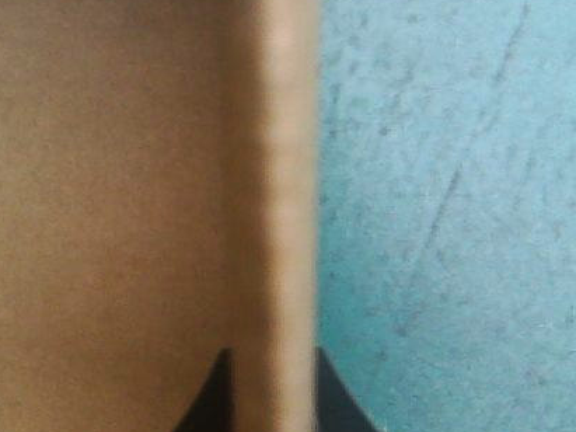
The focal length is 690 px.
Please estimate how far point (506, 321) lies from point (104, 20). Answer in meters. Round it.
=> 0.15 m
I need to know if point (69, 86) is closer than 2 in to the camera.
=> No
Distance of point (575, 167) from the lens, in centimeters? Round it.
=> 21 cm
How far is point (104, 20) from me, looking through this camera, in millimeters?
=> 135 mm
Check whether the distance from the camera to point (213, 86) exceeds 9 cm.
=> Yes
